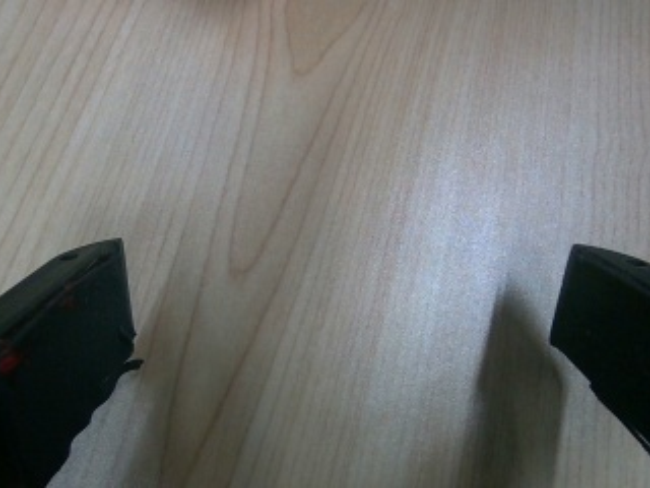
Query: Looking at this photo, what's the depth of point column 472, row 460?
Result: 9.4cm
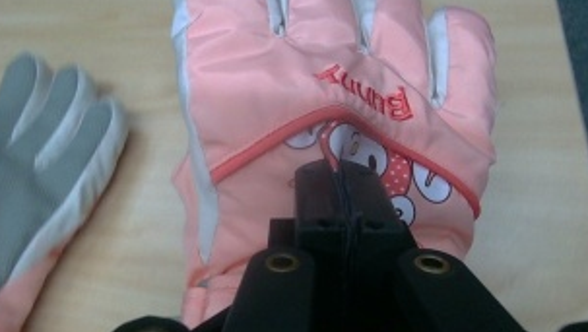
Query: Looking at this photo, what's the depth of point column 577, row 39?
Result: 102.2cm
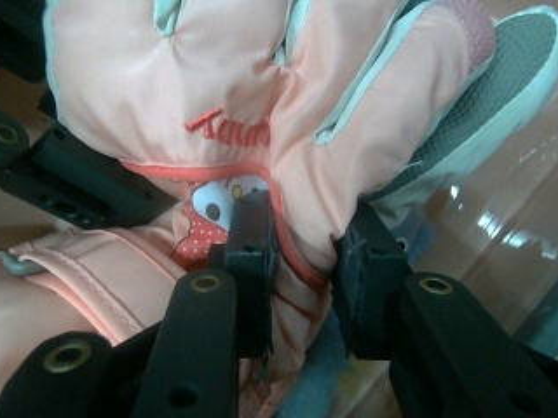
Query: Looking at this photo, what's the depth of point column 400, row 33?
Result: 9.1cm
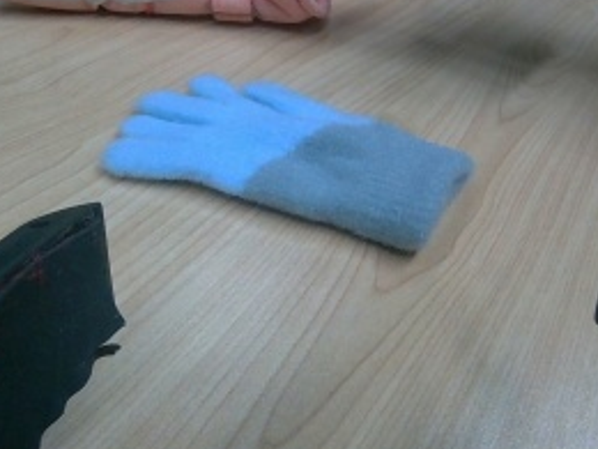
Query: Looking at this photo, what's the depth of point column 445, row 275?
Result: 16.6cm
